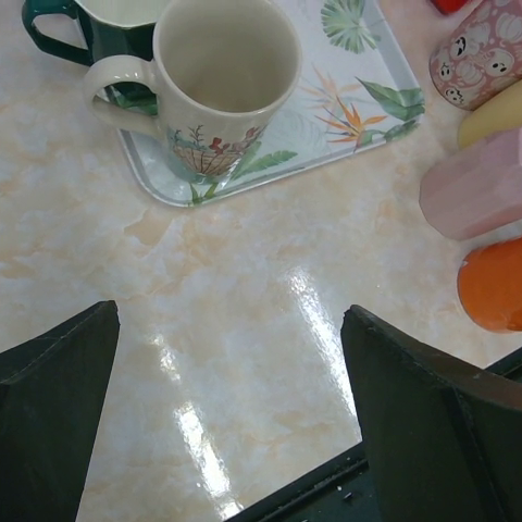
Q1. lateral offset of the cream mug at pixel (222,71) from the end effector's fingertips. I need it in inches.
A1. left by 0.2 inches

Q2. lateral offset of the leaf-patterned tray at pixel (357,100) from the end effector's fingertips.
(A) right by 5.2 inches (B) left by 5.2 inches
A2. (A)

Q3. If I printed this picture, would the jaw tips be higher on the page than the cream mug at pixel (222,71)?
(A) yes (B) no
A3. (B)

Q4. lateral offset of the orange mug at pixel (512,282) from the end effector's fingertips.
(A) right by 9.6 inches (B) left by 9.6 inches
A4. (A)

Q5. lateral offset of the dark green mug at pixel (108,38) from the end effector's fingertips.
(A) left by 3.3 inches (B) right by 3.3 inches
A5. (A)

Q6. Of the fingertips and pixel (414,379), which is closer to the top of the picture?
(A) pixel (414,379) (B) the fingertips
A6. (B)

